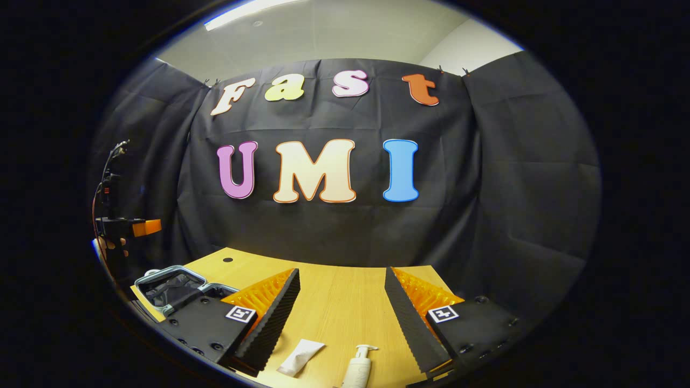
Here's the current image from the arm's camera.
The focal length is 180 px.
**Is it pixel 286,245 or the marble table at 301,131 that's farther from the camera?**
I don't see any marble table in this image.

**Locate the wooden table and estimate the distance from the camera (centimeters).**
334,301, 47.1 cm

**Given 130 cm, is pixel 471,168 nearer the camera than that?**
yes

